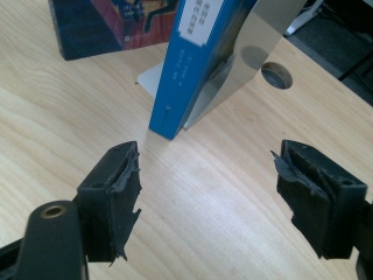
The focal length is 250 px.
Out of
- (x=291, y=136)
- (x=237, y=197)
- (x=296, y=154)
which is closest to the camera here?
(x=296, y=154)

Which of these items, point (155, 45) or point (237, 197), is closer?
point (237, 197)

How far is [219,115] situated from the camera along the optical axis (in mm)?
294

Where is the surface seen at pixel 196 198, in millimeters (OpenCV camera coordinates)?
(9, 56, 240)

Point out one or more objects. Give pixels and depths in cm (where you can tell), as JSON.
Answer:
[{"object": "shiny metal bookend", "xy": [259, 41]}, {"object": "colourful book", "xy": [111, 24], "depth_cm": 26.5}, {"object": "blue book", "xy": [198, 58], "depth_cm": 16.5}]

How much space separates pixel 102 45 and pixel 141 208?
0.182 metres

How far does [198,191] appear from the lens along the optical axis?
0.798 feet

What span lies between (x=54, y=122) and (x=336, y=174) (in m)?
0.237

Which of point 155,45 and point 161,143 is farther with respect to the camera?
point 155,45

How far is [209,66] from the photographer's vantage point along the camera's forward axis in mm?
180

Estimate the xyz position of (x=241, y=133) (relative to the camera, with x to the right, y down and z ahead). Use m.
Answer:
(0.063, -0.007, 0.290)

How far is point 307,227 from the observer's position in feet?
0.269

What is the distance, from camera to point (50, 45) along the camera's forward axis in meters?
0.276

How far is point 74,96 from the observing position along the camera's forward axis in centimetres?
25.6

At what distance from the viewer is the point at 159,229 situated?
21.9 cm

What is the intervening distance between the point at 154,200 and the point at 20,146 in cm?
12.6

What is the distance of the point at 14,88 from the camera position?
0.243 metres

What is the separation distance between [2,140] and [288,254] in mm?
278
